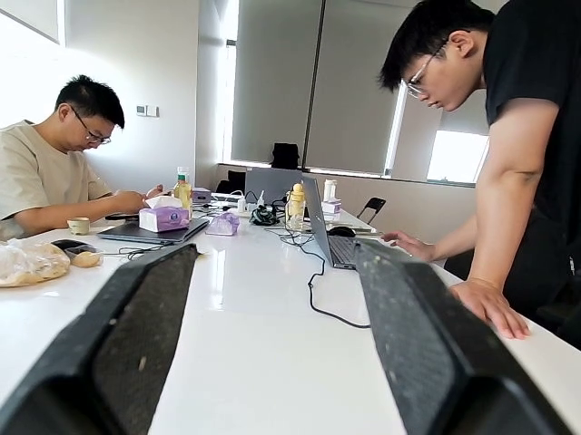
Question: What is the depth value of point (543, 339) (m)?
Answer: The depth is 0.464 metres.

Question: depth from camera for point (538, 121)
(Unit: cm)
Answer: I'd estimate 49.7 centimetres.

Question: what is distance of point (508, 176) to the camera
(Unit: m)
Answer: It's 0.534 metres away.

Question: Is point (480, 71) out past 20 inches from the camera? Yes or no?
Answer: yes

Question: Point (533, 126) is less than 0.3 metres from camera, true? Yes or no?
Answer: no

